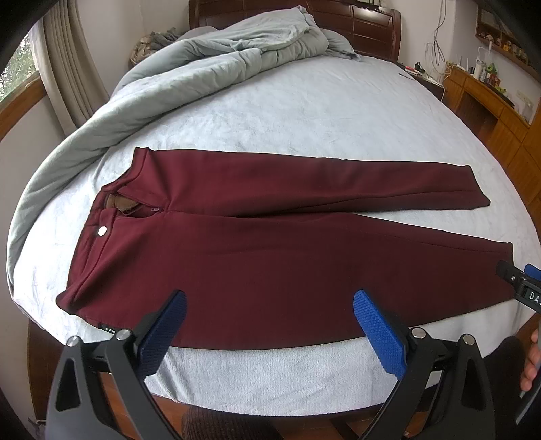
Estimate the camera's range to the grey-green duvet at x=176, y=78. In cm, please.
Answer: about 51.6 cm
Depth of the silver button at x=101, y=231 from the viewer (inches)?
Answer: about 11.5 in
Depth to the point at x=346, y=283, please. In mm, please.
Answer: about 262 mm
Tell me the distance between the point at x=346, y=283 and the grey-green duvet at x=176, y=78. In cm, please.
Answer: about 76.8 cm
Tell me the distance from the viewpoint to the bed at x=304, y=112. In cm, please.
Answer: about 55.3 cm
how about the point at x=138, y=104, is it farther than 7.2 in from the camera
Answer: yes
